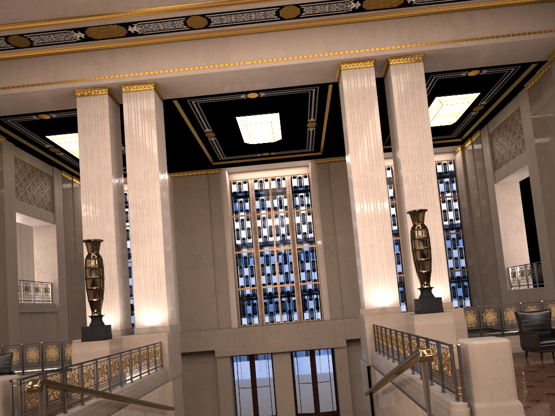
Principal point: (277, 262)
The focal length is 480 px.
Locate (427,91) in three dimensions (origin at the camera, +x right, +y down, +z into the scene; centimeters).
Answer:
(388, -444, 1236)

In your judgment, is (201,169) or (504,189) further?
(201,169)

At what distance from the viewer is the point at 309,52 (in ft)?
33.1

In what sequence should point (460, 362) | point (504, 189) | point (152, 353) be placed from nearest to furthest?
point (460, 362) < point (152, 353) < point (504, 189)

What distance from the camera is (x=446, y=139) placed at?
1636 cm

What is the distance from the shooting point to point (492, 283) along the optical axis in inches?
604

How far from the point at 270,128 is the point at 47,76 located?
5.72 m

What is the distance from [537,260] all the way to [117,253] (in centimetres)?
1429

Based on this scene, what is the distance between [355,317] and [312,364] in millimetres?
2184

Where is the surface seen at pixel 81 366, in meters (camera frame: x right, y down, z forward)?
(-2.48, 1.32, 6.02)

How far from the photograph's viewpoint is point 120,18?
9473 mm

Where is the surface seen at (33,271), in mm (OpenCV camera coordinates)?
(-9061, 329, 17721)

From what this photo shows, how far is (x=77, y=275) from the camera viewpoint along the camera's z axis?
16.2 meters

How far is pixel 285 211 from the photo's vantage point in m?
17.4

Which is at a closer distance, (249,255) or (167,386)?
(167,386)

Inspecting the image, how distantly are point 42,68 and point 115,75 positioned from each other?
162 cm

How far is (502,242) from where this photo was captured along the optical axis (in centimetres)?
1442

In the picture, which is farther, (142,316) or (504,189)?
(504,189)

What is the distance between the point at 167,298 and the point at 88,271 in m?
1.87

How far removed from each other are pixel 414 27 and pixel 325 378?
11.0 meters

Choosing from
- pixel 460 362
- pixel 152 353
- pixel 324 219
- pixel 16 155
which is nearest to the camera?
pixel 460 362

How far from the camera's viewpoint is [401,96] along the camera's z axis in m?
10.1

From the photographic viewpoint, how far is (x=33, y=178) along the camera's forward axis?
14155mm
